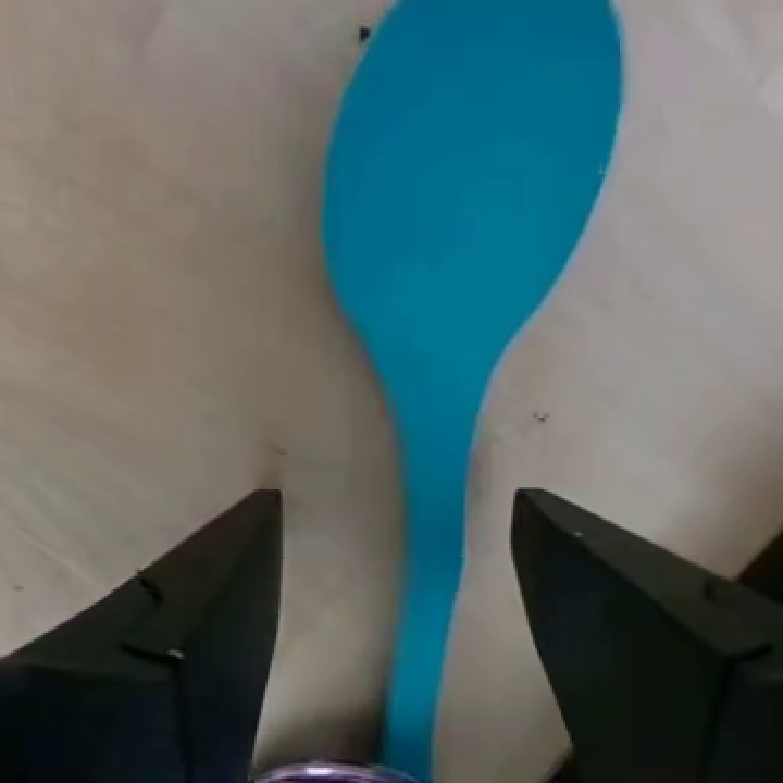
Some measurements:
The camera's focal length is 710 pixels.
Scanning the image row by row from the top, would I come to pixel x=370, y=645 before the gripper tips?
no
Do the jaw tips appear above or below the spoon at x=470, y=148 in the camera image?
below
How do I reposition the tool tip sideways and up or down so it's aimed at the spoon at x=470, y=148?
right: 0.9cm / up: 5.4cm
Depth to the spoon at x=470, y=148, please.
9.8cm
